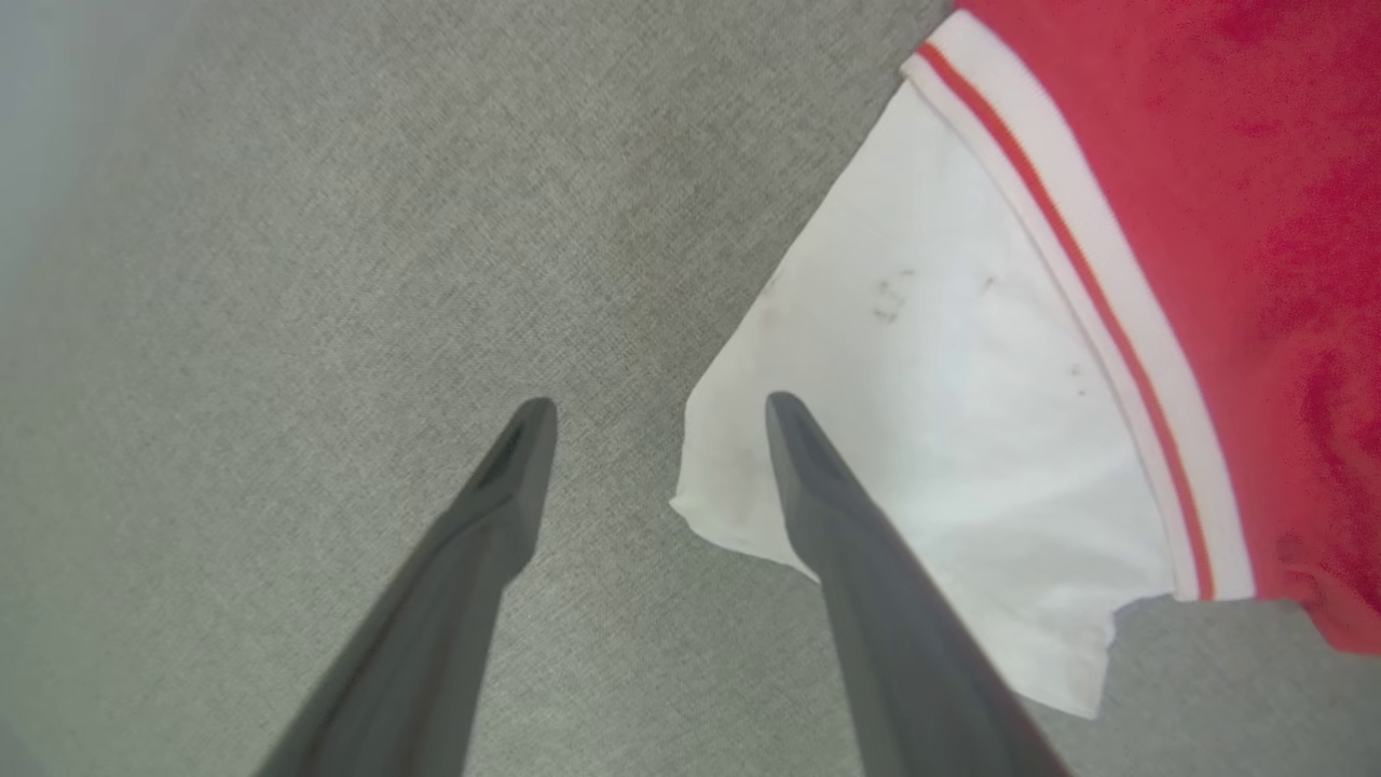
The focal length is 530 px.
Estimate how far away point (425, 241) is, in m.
0.16
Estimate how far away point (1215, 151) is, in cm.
11.9
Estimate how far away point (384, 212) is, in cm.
16.0
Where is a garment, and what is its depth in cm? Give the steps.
Pixel: (908, 325)
Opposite edges: (766, 284), (1168, 555)
Span in pixels = √((1168 - 766)² + (555 - 284)²) = 485 px
Actual span ≈ 13.3 cm
Depth = focal length · actual span / span in pixels = 530 · 13.3 / 485 = 14.5 cm
